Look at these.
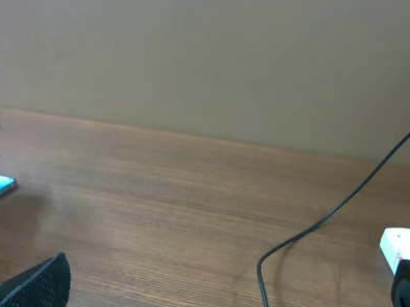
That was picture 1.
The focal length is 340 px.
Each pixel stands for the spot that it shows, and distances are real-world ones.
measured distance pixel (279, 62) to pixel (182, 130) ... 22.5 cm
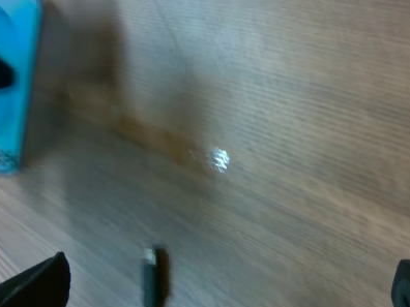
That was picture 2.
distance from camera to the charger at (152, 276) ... 19.1 cm
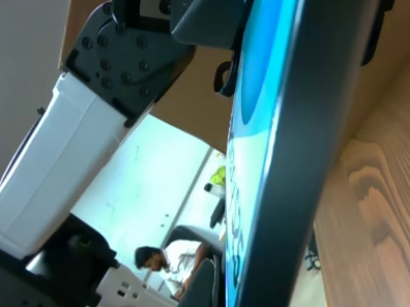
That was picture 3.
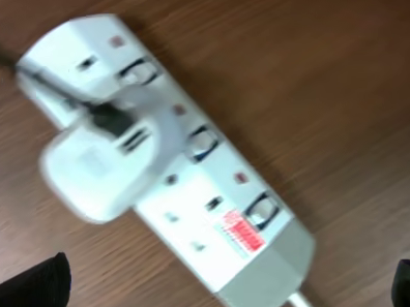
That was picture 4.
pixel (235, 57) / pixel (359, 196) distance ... 12.4 cm
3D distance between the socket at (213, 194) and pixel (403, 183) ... 13.2 cm
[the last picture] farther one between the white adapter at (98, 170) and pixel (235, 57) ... pixel (235, 57)
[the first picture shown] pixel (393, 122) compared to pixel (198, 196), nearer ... pixel (198, 196)
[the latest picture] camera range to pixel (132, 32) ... 22.1 cm
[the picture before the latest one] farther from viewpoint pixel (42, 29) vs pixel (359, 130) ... pixel (42, 29)
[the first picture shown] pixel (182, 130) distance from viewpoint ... 66.2 cm
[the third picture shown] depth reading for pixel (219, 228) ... 272.7 cm
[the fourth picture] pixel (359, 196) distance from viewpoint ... 21.8 cm
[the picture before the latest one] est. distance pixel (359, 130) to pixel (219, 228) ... 208.8 cm
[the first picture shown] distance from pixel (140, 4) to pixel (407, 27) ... 43.1 cm
